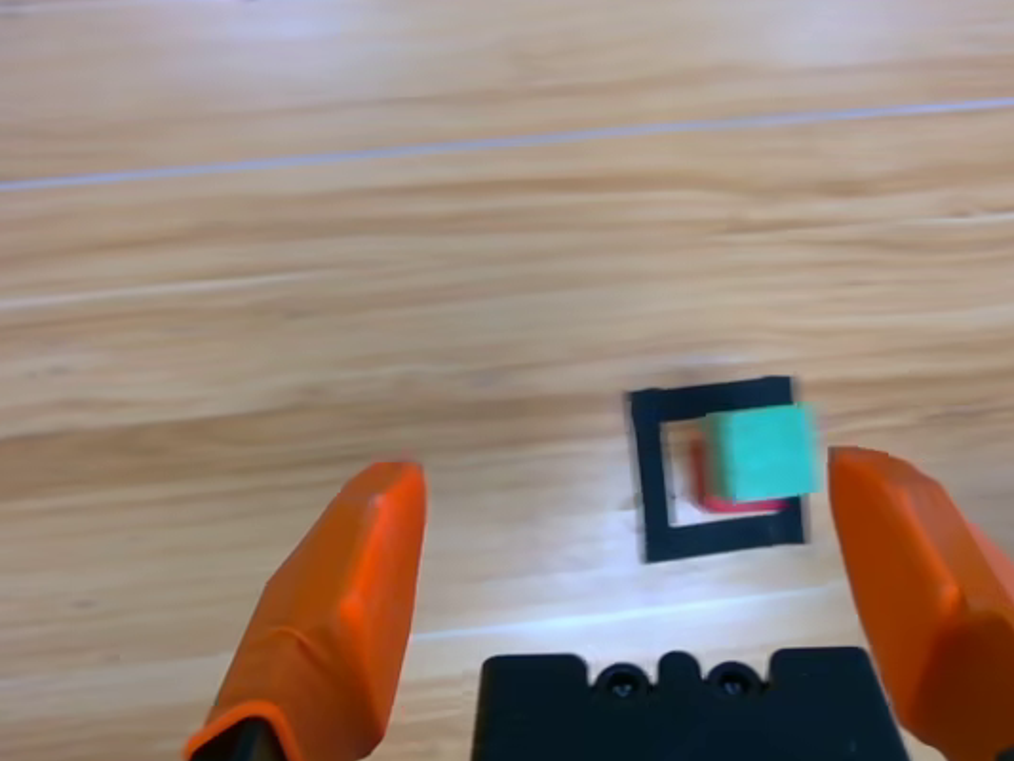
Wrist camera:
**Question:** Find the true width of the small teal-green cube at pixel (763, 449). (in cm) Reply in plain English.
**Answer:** From the image, the width of the small teal-green cube at pixel (763, 449) is estimated at 5.0 cm.

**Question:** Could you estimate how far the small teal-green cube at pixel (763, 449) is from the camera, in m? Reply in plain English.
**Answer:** The estimated depth of the small teal-green cube at pixel (763, 449) from the camera is 0.367 m.

